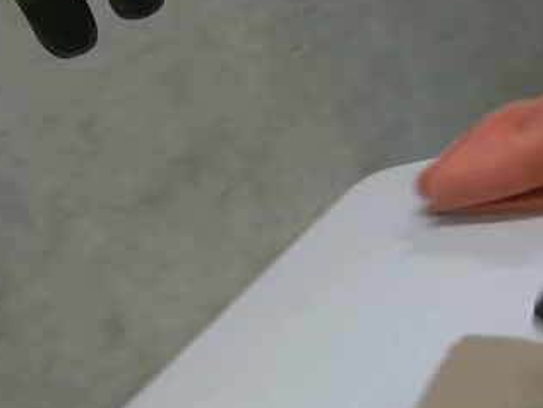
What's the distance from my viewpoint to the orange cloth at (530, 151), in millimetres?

561 millimetres.

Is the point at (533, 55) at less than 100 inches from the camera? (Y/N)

Y.

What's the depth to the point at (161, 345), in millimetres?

745 millimetres.

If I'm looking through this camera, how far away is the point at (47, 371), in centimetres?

66.5 centimetres.

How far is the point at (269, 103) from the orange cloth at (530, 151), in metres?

0.408 metres.

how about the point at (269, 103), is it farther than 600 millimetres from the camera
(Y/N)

Y.

